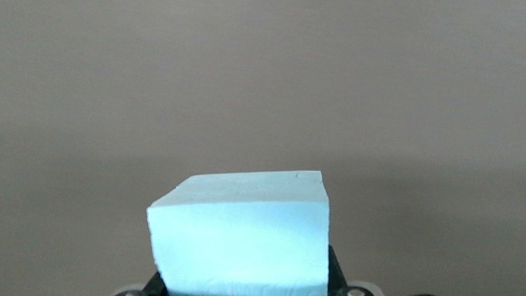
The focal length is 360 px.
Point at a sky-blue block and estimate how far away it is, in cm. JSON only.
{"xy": [240, 239], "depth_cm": 12.1}
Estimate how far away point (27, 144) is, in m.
0.418
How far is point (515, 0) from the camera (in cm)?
36.6
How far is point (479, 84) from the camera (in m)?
0.386
